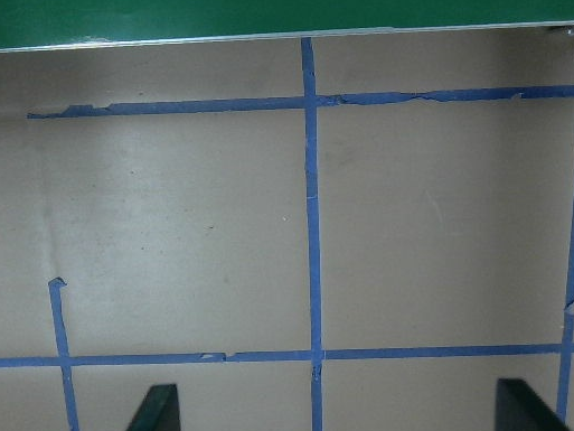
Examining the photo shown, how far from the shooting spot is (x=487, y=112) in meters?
0.449

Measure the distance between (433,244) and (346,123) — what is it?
13.9cm

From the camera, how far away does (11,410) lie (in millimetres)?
535

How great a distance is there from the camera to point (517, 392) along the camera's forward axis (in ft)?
0.439

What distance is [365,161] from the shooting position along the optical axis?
0.463 m

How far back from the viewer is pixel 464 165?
46.0 cm

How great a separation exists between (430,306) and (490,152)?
15.3 centimetres

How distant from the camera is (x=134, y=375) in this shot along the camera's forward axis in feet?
1.708

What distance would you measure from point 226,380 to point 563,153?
38.1 cm

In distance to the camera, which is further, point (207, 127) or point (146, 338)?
point (146, 338)

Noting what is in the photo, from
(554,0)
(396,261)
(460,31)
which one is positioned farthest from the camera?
(396,261)

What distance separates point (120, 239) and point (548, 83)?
0.409 m

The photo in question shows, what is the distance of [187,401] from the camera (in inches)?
20.67

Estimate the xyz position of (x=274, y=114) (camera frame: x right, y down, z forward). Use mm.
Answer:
(-11, -89, 456)

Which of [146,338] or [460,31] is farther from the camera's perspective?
[146,338]

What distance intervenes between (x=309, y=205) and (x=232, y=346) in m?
0.160

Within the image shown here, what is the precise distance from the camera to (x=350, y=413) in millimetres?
521

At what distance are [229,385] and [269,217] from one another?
176 millimetres

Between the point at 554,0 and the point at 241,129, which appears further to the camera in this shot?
the point at 241,129

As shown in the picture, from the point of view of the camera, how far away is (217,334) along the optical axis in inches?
19.95

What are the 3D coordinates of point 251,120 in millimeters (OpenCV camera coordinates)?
(-32, -84, 458)

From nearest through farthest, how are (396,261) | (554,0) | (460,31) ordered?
(554,0) < (460,31) < (396,261)

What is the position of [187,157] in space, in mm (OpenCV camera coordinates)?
(-90, -53, 468)
